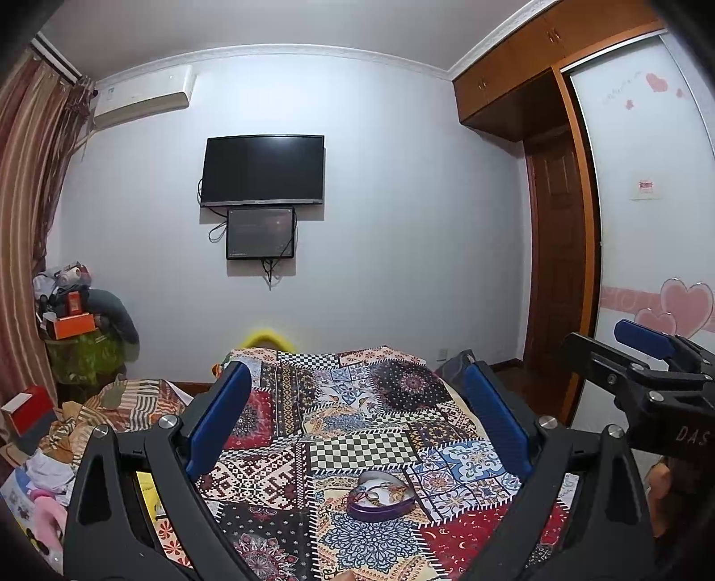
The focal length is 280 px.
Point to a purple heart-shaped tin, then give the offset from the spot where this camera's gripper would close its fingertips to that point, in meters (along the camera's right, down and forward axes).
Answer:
(381, 497), offset (0.035, 0.284, 0.197)

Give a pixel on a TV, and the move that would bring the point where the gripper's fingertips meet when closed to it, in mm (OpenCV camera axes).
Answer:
[262,171], offset (-551, -707, 1284)

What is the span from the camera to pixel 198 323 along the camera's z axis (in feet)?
4.819

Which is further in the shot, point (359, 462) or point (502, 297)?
point (502, 297)

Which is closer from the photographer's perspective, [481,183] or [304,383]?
[304,383]

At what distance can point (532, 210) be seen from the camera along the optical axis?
1.912 metres

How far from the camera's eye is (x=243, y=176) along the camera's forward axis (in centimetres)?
138.6

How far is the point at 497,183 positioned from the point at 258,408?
87.46 inches

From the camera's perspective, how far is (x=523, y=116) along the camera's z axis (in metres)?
1.446

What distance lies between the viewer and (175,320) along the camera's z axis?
1.423 metres

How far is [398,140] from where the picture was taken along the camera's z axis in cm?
167.9

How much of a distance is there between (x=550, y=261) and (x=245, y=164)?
7.410 feet

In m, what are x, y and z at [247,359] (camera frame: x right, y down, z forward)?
(-0.373, 0.242, 0.850)

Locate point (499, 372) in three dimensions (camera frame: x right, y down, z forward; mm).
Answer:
(1217, 725, 2076)

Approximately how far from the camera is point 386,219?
171.4 centimetres

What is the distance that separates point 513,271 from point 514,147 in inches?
44.84

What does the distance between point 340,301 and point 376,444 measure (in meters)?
1.234

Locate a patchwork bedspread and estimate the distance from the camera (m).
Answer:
[358,416], 0.675 m

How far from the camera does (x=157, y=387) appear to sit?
0.868 metres

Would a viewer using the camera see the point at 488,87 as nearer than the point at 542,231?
Yes
